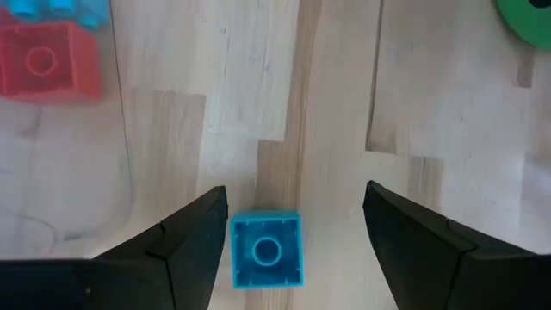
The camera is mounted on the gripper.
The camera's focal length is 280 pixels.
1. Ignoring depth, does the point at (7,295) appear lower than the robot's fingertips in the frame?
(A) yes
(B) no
A
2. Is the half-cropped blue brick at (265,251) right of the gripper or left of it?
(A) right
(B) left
B
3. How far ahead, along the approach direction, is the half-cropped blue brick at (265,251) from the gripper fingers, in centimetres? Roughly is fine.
1 centimeter
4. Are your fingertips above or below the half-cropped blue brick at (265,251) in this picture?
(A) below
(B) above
B
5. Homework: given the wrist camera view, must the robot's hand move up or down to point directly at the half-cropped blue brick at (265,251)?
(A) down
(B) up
A
